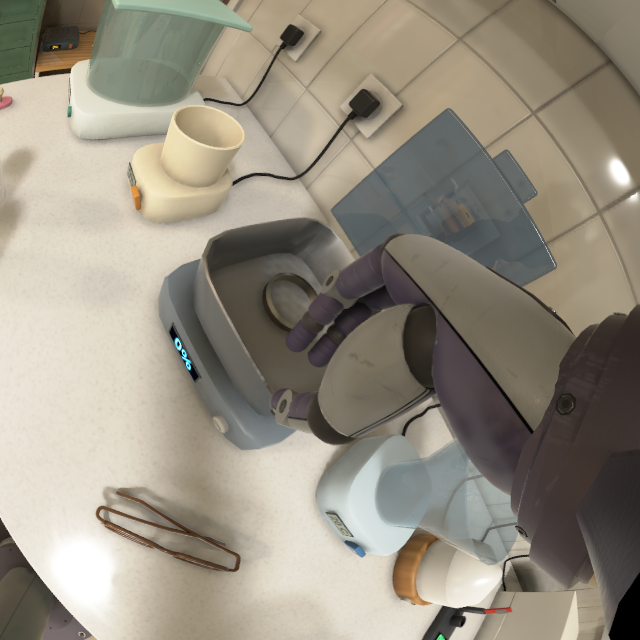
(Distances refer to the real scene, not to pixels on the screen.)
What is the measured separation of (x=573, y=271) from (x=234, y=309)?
425mm

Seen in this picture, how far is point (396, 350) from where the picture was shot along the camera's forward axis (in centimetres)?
8.1

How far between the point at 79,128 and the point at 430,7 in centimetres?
54.5

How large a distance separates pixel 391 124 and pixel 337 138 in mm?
106

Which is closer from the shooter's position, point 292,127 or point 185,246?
point 185,246

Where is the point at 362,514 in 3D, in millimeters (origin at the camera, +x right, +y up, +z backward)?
(45, -204, -272)

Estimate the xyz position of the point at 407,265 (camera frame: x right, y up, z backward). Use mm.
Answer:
(30, 19, -101)

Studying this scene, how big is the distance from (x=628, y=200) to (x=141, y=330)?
595 millimetres

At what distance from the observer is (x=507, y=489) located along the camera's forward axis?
5.5 cm

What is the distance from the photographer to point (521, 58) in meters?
0.231

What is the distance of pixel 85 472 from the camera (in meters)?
0.188

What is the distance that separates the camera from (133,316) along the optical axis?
27.4 cm

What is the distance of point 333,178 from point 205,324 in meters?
0.375

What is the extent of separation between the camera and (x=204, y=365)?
251 millimetres

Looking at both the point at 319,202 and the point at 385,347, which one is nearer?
the point at 385,347

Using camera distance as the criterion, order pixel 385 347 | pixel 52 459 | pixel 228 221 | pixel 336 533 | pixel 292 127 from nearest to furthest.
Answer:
pixel 385 347 < pixel 52 459 < pixel 336 533 < pixel 228 221 < pixel 292 127

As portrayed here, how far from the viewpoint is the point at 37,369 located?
19.2cm

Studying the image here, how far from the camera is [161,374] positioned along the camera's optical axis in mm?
272

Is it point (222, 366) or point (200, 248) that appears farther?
point (200, 248)

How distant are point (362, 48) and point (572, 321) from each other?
53.5cm

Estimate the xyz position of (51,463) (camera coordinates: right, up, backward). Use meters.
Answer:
(-0.235, -0.126, -0.171)

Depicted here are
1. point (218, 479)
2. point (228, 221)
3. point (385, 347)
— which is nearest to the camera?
point (385, 347)

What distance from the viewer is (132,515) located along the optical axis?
0.197m
